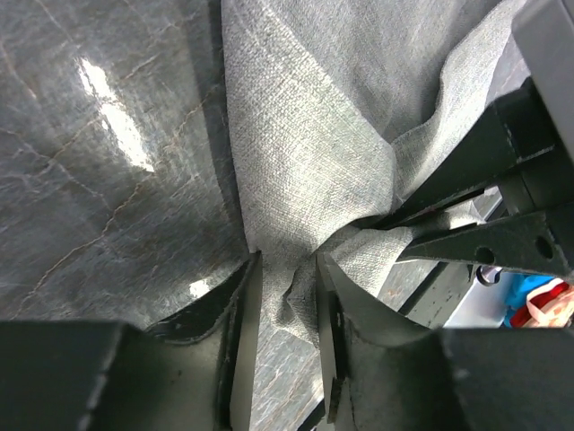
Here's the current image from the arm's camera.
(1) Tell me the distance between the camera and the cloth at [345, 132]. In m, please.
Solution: 0.135 meters
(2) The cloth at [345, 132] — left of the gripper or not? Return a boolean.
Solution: false
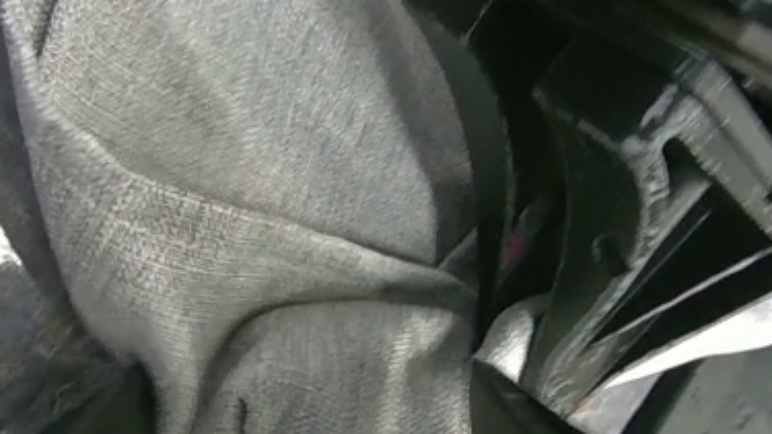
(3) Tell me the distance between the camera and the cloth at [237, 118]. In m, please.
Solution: 0.159 meters
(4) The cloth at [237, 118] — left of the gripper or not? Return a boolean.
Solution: true
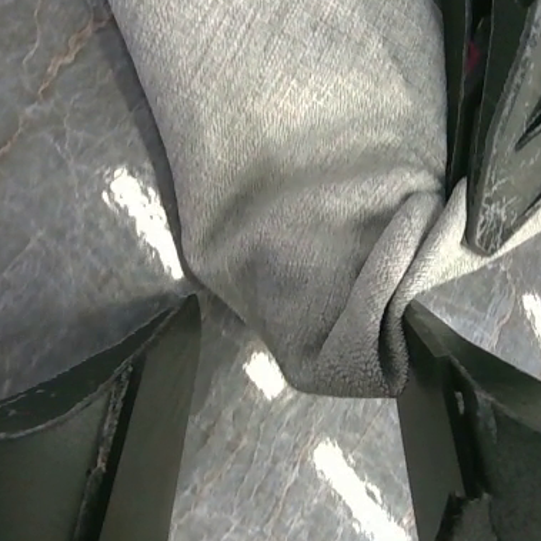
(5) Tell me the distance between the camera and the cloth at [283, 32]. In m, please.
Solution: 0.145 meters
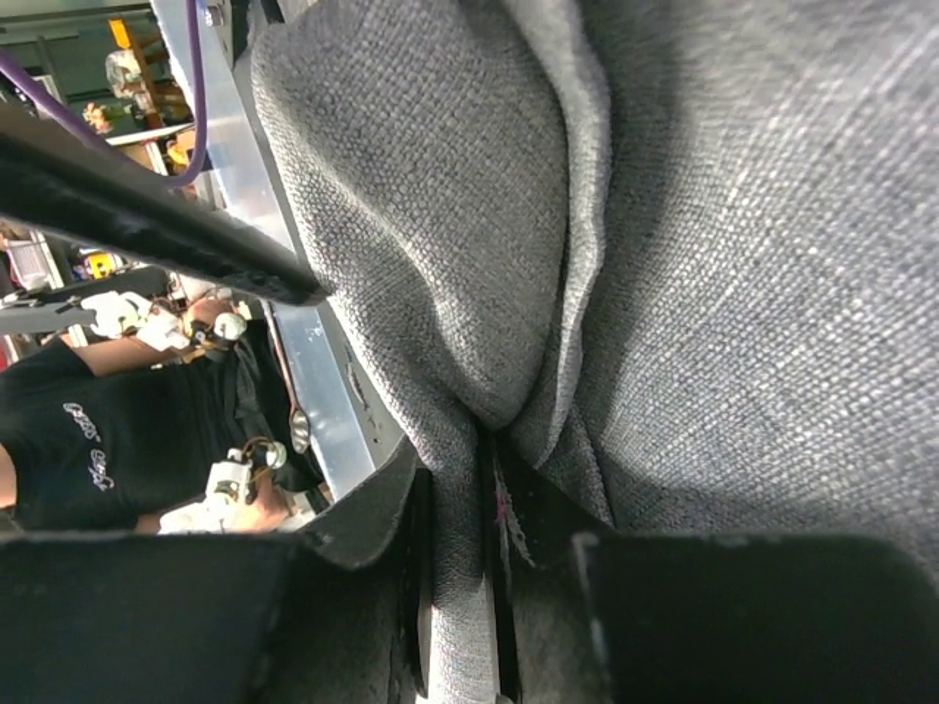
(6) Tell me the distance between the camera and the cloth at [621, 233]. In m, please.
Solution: 0.087 meters
